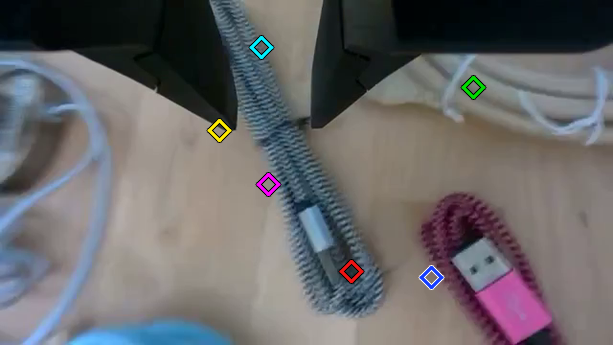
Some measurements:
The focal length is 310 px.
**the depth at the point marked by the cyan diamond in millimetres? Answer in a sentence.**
The camera is 146 millimetres from the point marked by the cyan diamond.

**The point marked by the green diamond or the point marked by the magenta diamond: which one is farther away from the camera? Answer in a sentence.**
That's the point marked by the magenta diamond.

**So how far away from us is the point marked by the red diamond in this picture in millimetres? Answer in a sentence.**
I'd say 119 millimetres.

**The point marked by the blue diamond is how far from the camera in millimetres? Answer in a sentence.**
I'd say 118 millimetres.

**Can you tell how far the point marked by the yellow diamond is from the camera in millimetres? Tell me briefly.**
162 millimetres or so.

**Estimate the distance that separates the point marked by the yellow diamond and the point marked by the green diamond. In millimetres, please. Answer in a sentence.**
My estimate is 119 millimetres.

